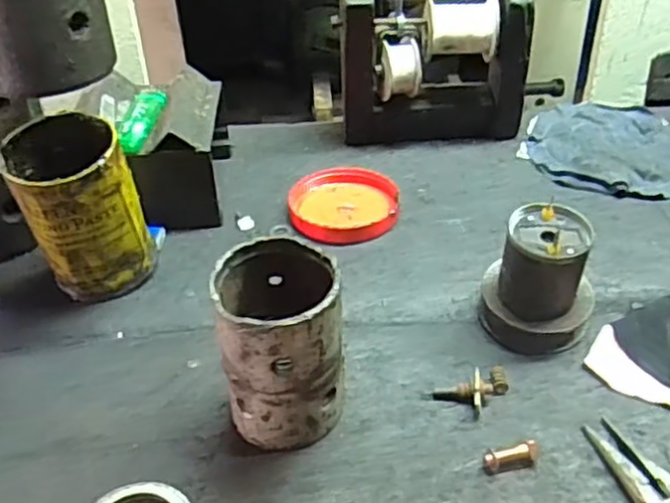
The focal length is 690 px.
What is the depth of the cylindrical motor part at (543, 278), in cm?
44.6
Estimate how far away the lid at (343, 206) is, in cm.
56.9
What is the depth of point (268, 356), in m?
0.356
